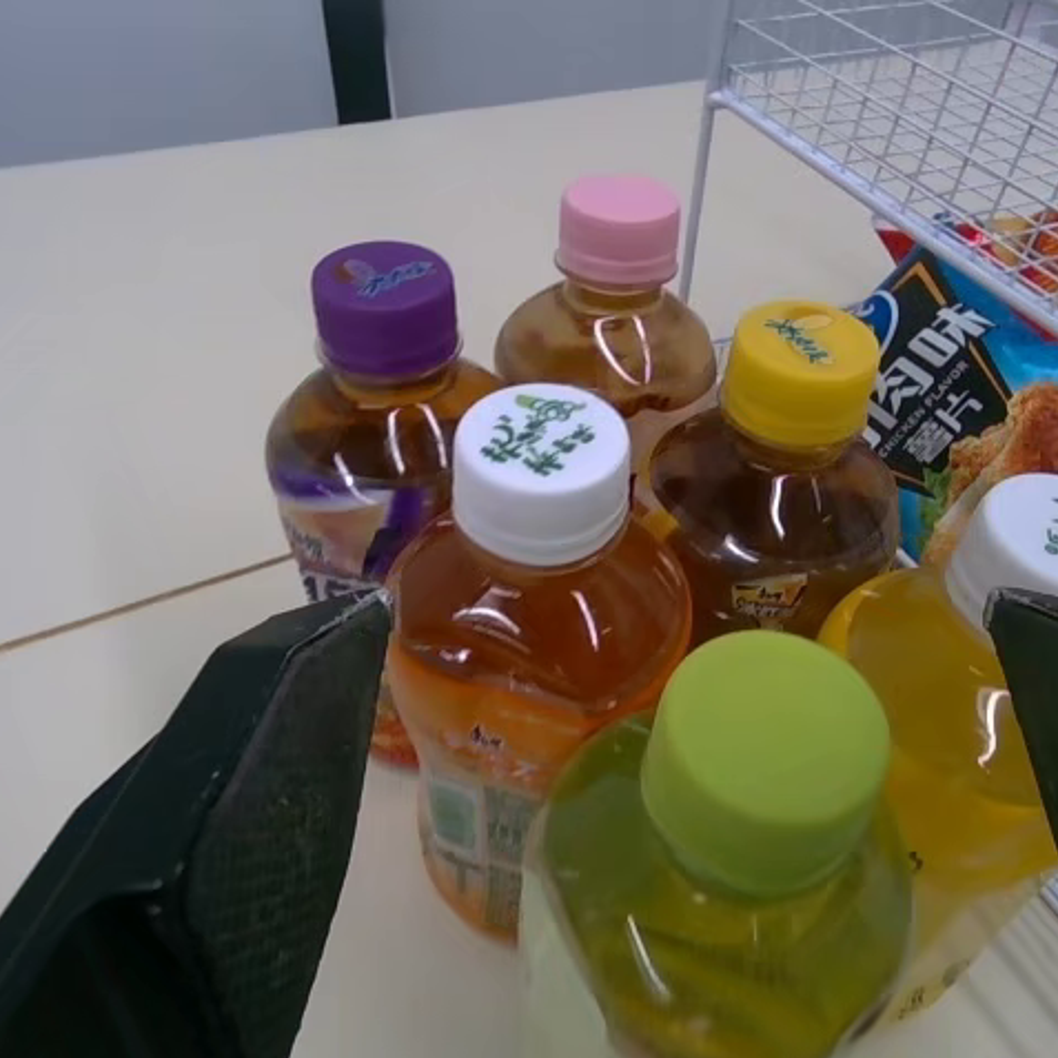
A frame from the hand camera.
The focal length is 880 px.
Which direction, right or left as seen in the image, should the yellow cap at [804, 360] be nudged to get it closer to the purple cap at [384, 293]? left
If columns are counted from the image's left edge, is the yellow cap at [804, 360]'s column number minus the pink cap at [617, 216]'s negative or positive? positive
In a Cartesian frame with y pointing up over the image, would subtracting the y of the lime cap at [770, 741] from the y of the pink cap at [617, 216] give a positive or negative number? positive
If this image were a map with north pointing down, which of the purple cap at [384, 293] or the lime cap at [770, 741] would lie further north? the lime cap
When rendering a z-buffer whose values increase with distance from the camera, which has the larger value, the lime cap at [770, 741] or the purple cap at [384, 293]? the purple cap
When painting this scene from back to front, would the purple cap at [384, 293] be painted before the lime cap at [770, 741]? yes
